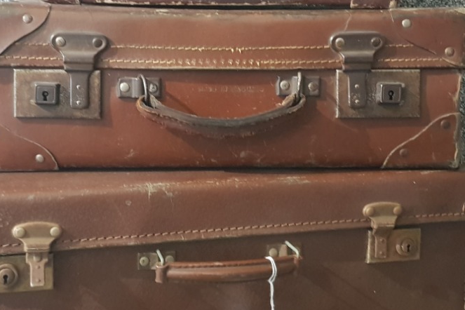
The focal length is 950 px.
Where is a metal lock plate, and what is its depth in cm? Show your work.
Position in the image: (64, 95)
Edges: (14, 90), (100, 100)
Size in the image = √((100 - 14)² + (100 - 90)²) = 87 px
Actual size ≈ 8.4 cm
Depth = focal length × actual size / size in the image = 950 × 8.4 / 87 = 91.7 cm
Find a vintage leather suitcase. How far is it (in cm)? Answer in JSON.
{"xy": [209, 268], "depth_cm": 89.5}
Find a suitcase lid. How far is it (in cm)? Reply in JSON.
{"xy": [153, 204], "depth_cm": 90.1}
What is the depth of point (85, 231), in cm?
89.6
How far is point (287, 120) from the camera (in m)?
0.932
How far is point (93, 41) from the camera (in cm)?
91.7
